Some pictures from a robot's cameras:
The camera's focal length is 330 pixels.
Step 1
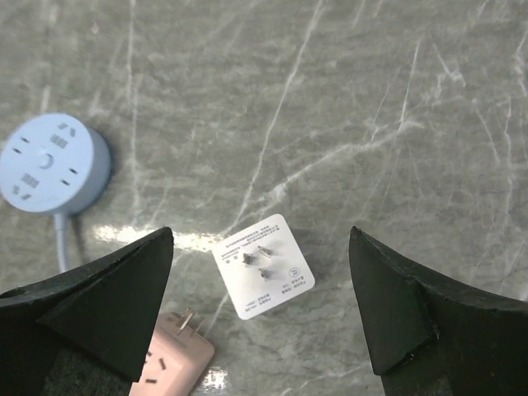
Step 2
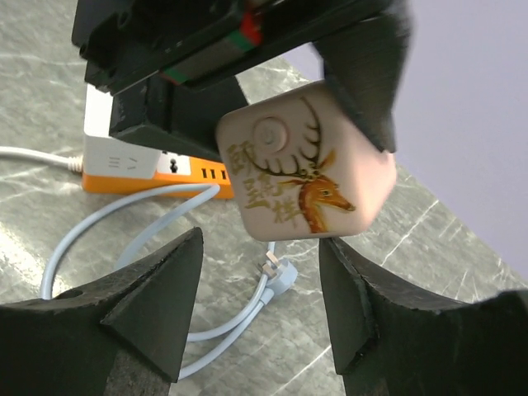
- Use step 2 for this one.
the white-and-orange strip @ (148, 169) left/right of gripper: Left.
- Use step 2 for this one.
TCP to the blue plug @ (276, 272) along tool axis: 0.07 m.
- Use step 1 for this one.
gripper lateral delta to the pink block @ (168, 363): Left by 0.07 m.
